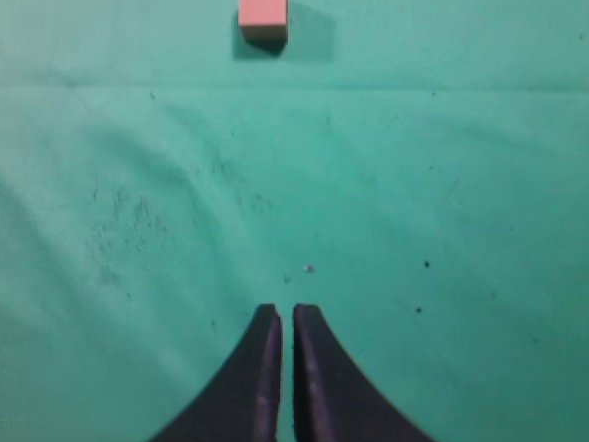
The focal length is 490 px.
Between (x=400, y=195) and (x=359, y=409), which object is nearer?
(x=359, y=409)

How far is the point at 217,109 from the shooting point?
1.093 ft

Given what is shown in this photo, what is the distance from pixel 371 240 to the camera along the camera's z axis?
0.33m

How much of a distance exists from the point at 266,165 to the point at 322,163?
0.125 feet

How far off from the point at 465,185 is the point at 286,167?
11.9 cm

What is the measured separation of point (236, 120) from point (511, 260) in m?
0.20

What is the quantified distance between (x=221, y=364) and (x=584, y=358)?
0.23 meters

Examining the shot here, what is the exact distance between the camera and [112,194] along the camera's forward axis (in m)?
0.33

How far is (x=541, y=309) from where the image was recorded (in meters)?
0.32

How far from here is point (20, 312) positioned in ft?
1.09

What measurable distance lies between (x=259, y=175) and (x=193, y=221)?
0.05 meters

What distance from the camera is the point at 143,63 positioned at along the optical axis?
33.6 cm

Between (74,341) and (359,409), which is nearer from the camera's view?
(359,409)

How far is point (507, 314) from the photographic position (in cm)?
32.3

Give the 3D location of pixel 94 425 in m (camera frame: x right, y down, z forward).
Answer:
(-0.132, 0.135, 0.330)

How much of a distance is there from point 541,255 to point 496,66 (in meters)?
0.13

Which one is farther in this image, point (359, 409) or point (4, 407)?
point (4, 407)

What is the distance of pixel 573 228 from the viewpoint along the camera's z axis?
0.32m

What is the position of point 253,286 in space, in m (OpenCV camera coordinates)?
(-0.027, 0.044, 0.328)

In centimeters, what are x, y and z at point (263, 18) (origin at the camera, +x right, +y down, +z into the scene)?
(-1.9, -12.7, 30.4)

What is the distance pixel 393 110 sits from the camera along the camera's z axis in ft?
1.08
